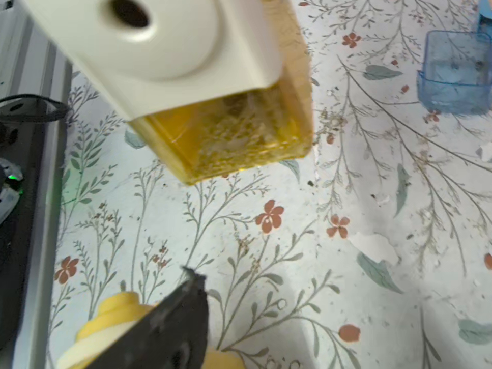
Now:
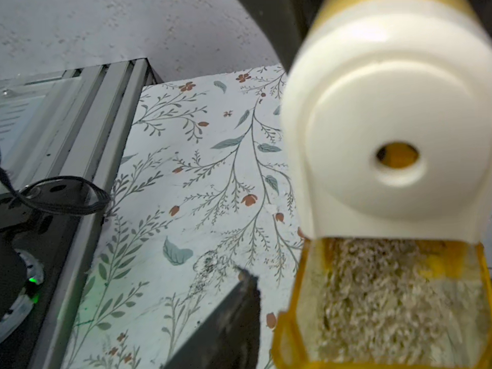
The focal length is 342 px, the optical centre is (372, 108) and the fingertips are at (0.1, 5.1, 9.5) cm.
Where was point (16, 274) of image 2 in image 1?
out of view
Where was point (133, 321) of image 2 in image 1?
[109, 193]
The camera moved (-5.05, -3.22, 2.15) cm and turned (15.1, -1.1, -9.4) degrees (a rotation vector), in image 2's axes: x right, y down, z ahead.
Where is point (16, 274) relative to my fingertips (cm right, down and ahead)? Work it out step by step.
Match in image 1: out of view, so can't triangulate
Depth ~ 19.8 cm
Right of the camera ~ -20.7 cm
Down from the camera ~ 9.0 cm
From the fingertips = (right, down, depth) - fingertips = (-20.7, 9.0, 19.8) - (0.1, 5.1, 9.5) = (-20.8, 3.9, 10.3) cm
Between the fingers? no
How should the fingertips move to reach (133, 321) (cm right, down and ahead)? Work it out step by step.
Match in image 1: (109, 193)
Lens distortion: small, but non-square pixels can throw off triangulation
Depth ~ 20.6 cm
Right of the camera ~ -14.4 cm
Down from the camera ~ 12.1 cm
From the fingertips = (right, down, depth) - fingertips = (-14.4, 12.1, 20.6) - (0.1, 5.1, 9.5) = (-14.5, 7.0, 11.1) cm
Between the fingers? no
